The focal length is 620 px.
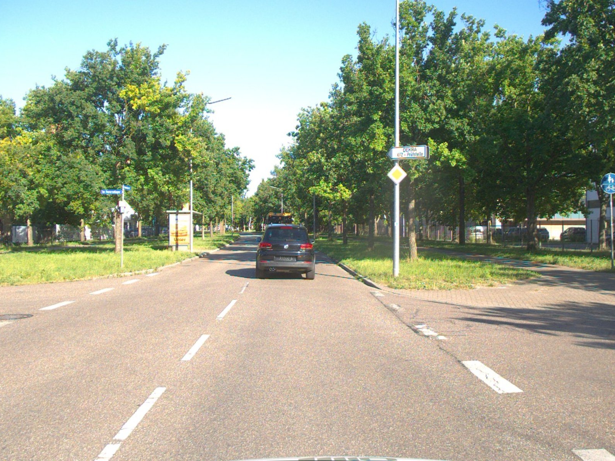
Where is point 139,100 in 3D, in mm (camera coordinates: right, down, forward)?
(-7730, -5692, 28669)

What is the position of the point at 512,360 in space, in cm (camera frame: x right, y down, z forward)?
(245, 148, 739)

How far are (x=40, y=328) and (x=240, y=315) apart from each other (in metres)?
3.27

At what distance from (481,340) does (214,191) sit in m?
47.8

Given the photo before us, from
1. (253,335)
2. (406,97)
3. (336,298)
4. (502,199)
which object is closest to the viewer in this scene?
(253,335)

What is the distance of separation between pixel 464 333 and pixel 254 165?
2752 inches

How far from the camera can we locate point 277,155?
61614 mm

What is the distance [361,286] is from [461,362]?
9.93 metres

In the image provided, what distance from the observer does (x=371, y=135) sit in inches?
865

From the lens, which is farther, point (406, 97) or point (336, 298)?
point (406, 97)

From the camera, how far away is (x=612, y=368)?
22.3 feet

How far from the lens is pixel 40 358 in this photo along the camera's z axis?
24.7 ft

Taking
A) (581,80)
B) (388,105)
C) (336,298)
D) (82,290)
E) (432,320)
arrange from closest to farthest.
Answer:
1. (432,320)
2. (336,298)
3. (82,290)
4. (581,80)
5. (388,105)

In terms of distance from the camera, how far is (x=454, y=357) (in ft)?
24.8

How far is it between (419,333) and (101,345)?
15.0ft

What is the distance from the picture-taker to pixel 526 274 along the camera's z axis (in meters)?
18.1

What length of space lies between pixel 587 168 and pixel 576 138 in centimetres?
428

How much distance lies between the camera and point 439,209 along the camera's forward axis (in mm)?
60184

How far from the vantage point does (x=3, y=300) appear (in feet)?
45.8

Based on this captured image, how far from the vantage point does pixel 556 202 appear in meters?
35.3

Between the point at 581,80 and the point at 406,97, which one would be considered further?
the point at 406,97

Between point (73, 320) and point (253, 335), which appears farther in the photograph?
point (73, 320)

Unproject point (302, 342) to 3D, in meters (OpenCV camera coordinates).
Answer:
(-0.07, 1.44, 8.41)
